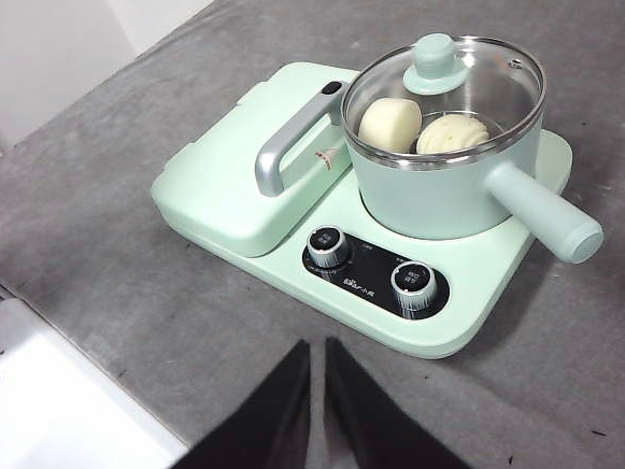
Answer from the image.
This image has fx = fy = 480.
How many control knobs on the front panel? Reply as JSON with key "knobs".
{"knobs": 2}

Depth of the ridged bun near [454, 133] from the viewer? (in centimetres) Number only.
38.6

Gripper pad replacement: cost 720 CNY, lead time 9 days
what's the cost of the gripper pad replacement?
720 CNY

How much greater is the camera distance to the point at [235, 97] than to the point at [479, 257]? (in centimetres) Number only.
37.0

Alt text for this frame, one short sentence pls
A mint green countertop cooker with a lidded pot sits on a grey surface.

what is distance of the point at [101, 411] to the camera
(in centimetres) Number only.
44.0

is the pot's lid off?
No, the glass lid is on the pot.

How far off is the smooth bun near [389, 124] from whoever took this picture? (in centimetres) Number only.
41.2

